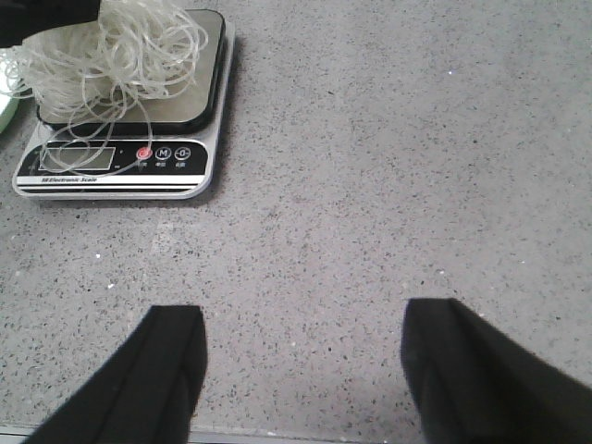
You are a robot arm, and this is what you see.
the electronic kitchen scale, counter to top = 4 cm.
